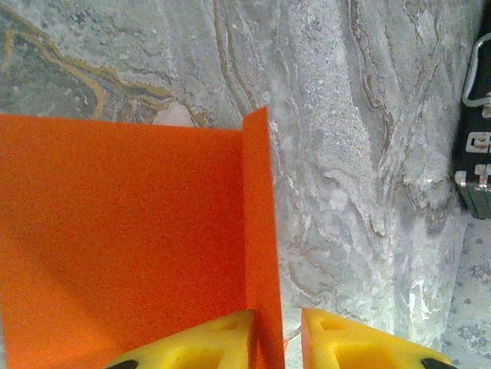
The fingertips would come level with the paper @ (126, 236) after a forward move of 3 cm.
In the plane perpendicular to the gripper's axis, the tool must move to align with the paper @ (126, 236) by 5 cm left and 1 cm up.
